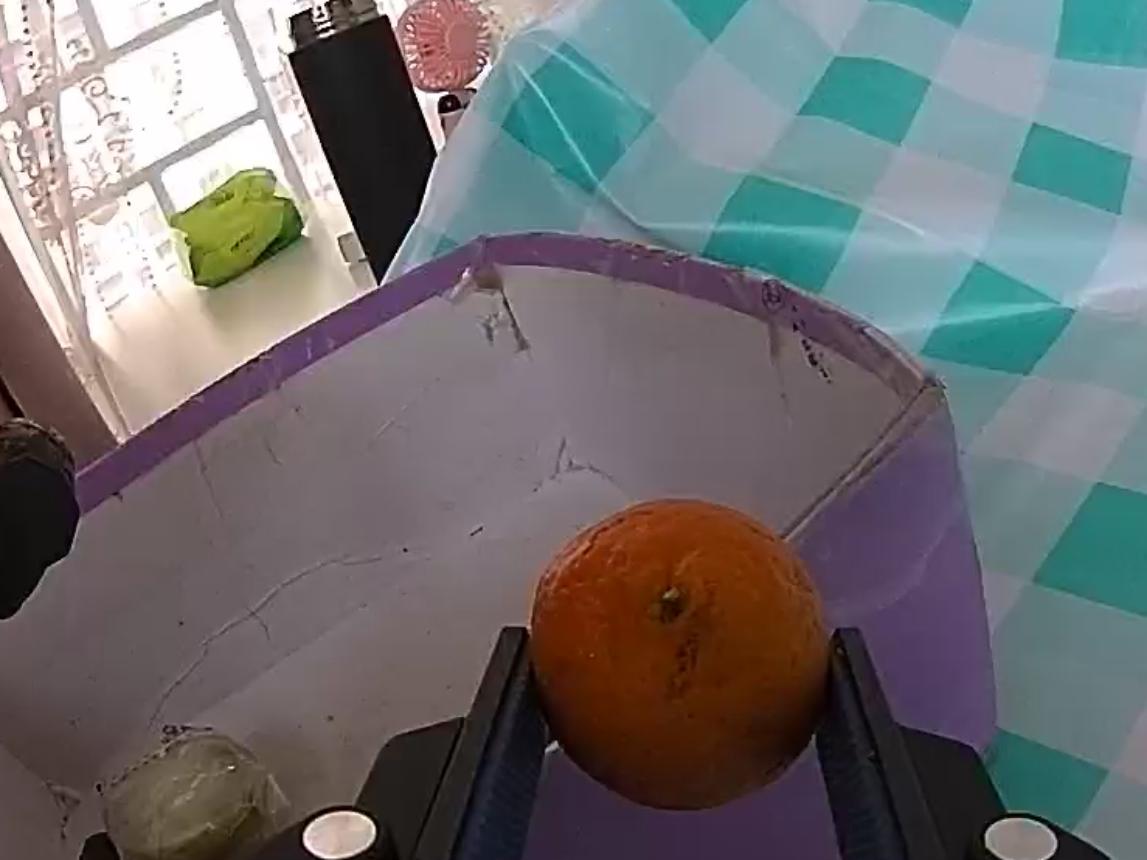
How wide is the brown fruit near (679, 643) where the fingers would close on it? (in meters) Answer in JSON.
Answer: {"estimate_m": 0.035}
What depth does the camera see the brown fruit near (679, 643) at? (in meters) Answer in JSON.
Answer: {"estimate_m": 0.103}
